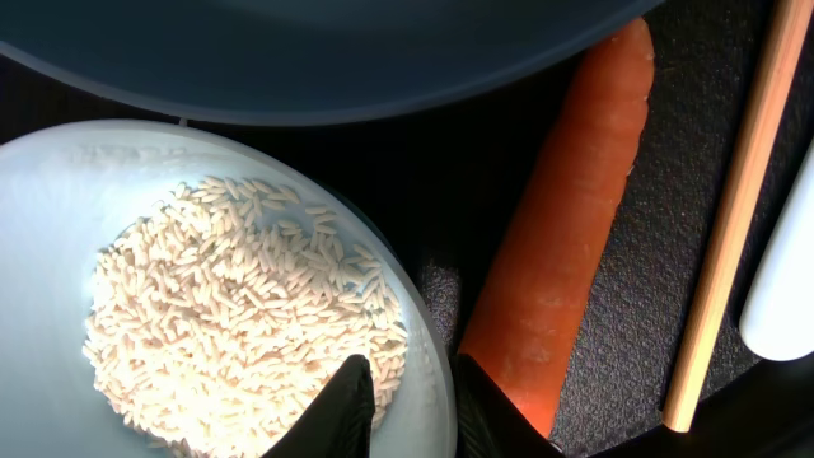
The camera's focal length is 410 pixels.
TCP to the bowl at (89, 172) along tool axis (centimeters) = 2.3
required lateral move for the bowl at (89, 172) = left
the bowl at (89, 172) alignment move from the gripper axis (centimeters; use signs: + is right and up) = -7.6, 4.1
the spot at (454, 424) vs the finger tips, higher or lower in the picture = lower
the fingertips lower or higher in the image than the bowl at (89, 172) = lower
